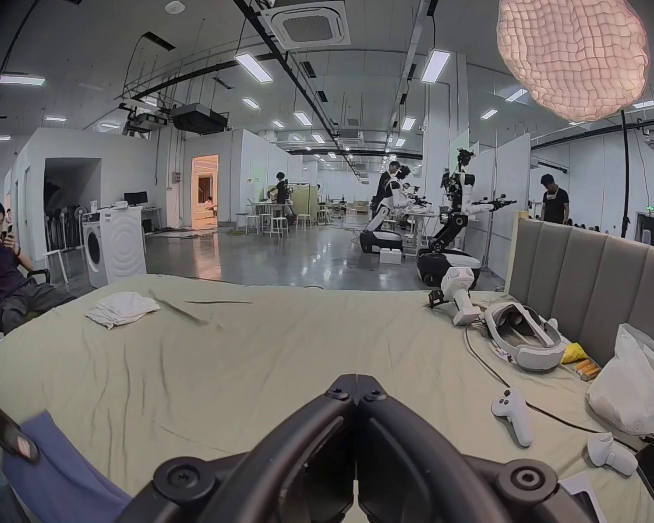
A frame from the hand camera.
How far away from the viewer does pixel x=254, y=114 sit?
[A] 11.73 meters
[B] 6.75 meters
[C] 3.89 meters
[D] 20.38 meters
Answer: B
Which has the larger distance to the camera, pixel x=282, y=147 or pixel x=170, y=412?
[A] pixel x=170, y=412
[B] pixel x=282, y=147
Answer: B
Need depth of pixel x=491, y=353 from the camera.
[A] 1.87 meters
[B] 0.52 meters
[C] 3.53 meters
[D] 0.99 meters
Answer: B
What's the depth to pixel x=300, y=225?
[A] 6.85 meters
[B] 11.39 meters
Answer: A
